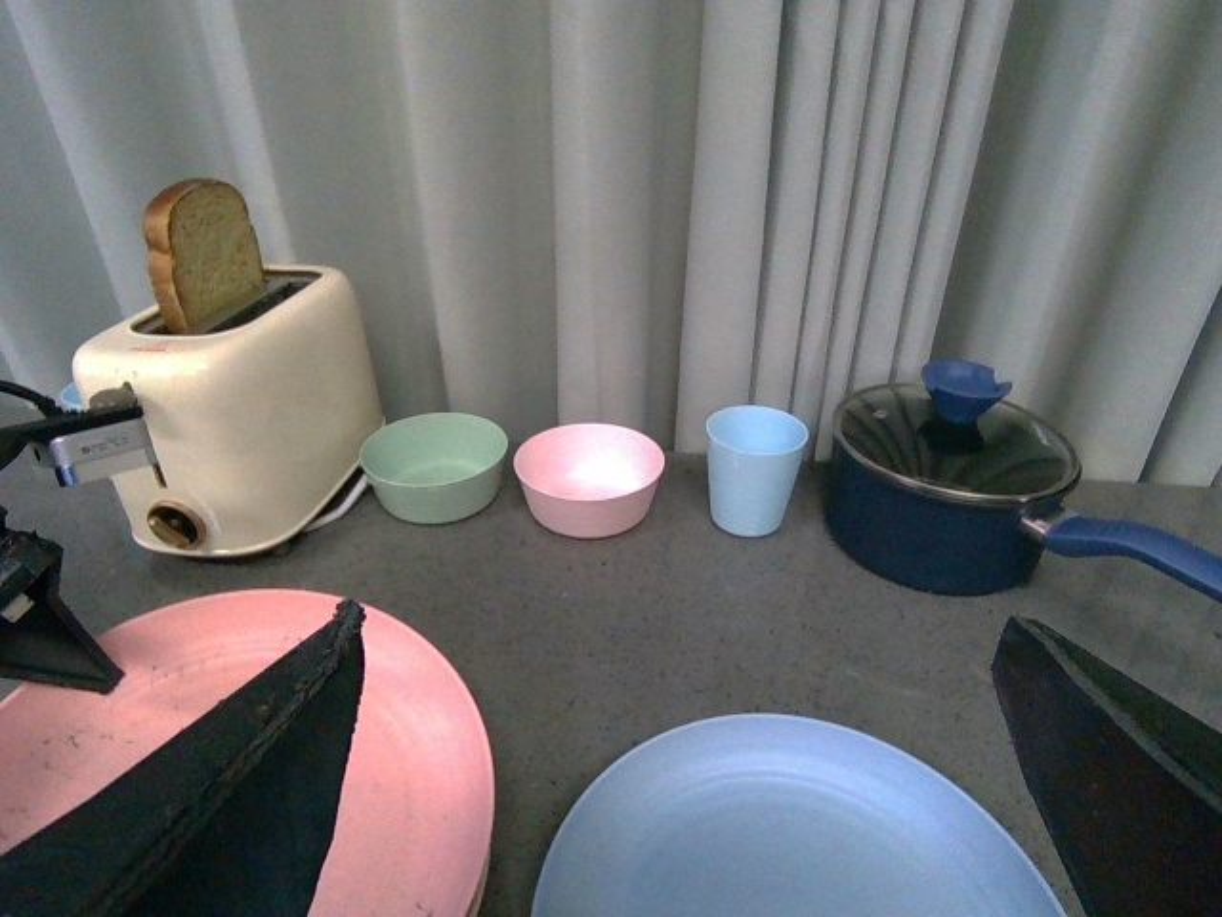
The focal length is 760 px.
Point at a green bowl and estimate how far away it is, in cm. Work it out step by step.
Position in the image: (434, 465)
Endpoints: (363, 469), (503, 469)
Apparent size = 503 - 363 = 140 px
True size ≈ 10.9 cm
Distance from the camera = focal length · true size / apparent size = 760 · 10.9 / 140 = 59.2 cm
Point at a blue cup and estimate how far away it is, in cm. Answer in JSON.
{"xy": [758, 469], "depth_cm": 53.6}
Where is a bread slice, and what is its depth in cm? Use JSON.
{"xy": [201, 251], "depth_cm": 53.0}
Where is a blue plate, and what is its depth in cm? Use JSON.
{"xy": [802, 824], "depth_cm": 36.8}
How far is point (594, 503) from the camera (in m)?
0.55
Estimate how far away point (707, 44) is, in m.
0.51
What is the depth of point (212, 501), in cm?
50.2
